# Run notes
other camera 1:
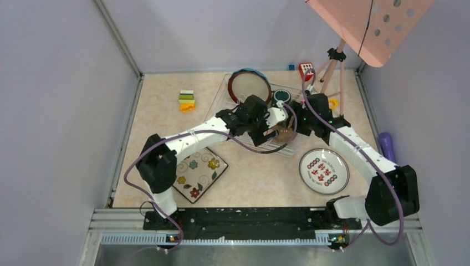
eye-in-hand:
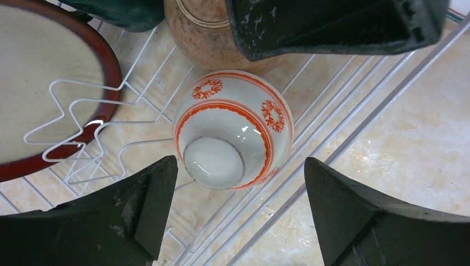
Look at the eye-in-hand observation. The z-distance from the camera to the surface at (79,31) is 0.210 metres.
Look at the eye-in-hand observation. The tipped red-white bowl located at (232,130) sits 0.172 metres from the camera.
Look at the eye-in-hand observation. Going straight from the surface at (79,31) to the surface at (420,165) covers 0.346 metres.
